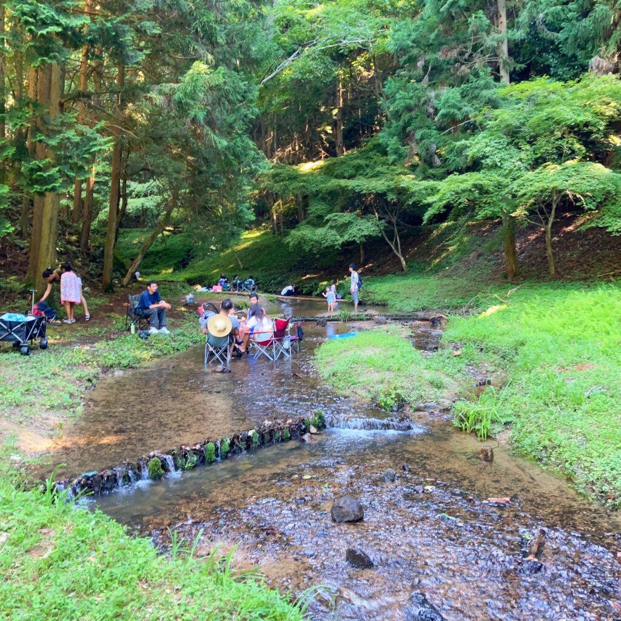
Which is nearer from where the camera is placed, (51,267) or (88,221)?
(51,267)

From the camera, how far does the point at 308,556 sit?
3510 mm

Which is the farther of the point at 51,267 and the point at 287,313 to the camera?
the point at 287,313

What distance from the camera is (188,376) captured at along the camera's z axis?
8.38 m

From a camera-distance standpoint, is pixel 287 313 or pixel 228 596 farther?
pixel 287 313

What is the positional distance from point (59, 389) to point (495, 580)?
20.1ft

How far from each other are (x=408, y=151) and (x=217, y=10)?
443 inches

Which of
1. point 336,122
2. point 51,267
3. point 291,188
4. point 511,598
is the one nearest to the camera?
point 511,598

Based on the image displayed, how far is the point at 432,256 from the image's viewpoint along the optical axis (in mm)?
23328

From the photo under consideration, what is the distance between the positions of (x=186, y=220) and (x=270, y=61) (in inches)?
258

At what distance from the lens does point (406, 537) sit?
3.76 m

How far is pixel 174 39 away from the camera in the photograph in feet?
37.3

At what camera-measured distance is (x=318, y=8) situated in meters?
23.3

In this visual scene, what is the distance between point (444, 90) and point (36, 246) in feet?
51.1

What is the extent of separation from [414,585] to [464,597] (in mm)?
329

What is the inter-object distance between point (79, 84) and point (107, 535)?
16.4 metres

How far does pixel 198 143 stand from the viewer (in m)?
12.4

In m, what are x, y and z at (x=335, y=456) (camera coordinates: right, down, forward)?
(0.29, 1.68, 5.31)

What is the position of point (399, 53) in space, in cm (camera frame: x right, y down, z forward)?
(375, -1078, 1939)

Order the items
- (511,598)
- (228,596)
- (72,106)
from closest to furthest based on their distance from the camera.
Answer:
(228,596), (511,598), (72,106)

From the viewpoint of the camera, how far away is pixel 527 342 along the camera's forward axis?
852 cm

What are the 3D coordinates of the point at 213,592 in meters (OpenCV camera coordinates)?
(-0.54, 1.57, 2.57)

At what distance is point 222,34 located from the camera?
459 inches
